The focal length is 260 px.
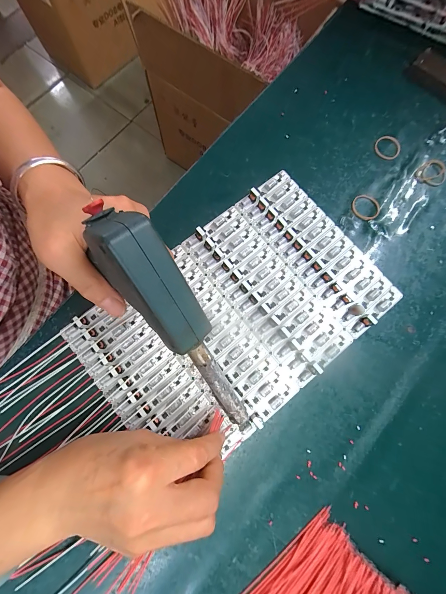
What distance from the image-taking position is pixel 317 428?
250 millimetres

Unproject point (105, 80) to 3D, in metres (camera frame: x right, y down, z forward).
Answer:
(-0.519, -0.957, 1.158)

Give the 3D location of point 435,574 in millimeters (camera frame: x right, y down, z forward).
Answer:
(183, 240, 226)

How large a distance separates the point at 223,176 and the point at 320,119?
0.476 ft

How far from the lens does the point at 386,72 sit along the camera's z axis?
13.63 inches

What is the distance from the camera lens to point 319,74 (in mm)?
333

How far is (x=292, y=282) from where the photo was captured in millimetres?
280

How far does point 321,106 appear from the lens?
325 mm

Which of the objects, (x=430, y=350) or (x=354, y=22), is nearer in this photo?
(x=430, y=350)

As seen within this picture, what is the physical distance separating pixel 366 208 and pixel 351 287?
99mm

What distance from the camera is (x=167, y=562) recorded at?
226 mm

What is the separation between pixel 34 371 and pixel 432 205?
46.6 cm

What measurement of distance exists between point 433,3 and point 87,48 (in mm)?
1233

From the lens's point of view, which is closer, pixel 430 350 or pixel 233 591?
pixel 233 591

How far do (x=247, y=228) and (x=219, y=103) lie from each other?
612mm

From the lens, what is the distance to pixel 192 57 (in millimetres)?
644

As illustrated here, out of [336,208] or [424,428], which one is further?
[336,208]

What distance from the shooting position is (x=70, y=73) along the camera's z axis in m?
1.212

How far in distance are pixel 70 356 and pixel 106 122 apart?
54.65 inches

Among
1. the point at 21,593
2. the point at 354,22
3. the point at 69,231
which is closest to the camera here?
the point at 69,231

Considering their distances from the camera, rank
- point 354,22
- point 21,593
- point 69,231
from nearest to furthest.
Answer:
point 69,231
point 21,593
point 354,22

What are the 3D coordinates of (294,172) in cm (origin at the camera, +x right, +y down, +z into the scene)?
(8.4, -14.6, 30.8)

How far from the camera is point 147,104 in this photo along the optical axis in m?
1.193
